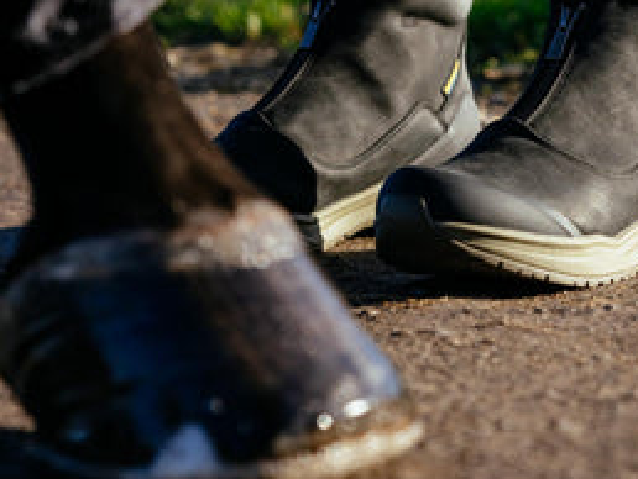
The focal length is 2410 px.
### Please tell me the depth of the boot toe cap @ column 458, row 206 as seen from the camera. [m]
1.57

